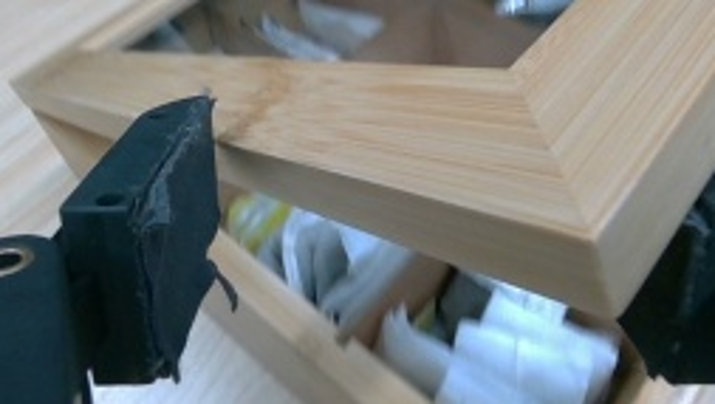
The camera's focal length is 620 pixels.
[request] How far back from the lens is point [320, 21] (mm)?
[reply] about 284 mm
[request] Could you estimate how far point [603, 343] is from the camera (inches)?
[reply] about 7.4 in
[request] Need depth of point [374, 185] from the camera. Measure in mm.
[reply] about 87 mm
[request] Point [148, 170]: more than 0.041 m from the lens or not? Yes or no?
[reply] yes
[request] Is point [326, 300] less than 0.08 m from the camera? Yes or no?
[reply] no
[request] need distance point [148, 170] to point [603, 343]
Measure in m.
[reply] about 0.155 m
